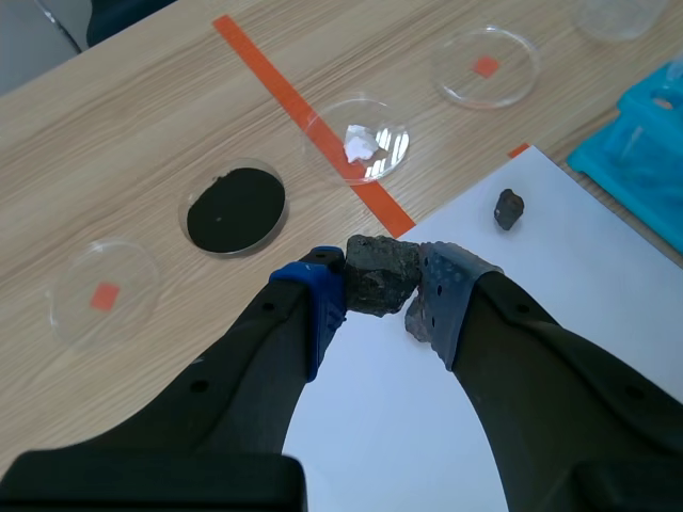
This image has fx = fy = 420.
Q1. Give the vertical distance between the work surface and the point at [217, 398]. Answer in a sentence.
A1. Relative to the work surface, the height of the point at [217, 398] is 21.4 cm.

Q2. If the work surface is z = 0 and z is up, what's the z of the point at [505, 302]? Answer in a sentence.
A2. The point at [505, 302] is 18.5 cm above the work surface.

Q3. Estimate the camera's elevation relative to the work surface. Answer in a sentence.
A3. The lens's height over the work surface is 28.7 cm.

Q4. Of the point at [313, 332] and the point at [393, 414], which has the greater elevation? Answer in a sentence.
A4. The one that's higher is the point at [313, 332].

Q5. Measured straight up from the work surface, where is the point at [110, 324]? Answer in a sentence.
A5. Measured up from the work surface, the point at [110, 324] is at 0.0 cm.

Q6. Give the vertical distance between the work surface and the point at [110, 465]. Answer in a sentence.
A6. The point at [110, 465] is 23.2 cm above the work surface.

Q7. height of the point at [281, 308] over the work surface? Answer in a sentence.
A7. Measured up from the work surface, the point at [281, 308] is at 18.9 cm.

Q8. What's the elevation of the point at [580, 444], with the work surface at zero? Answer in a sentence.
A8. Relative to the work surface, the height of the point at [580, 444] is 19.9 cm.

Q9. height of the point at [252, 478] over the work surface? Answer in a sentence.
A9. Relative to the work surface, the height of the point at [252, 478] is 23.1 cm.

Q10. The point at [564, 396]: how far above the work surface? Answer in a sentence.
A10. Relative to the work surface, the height of the point at [564, 396] is 19.9 cm.

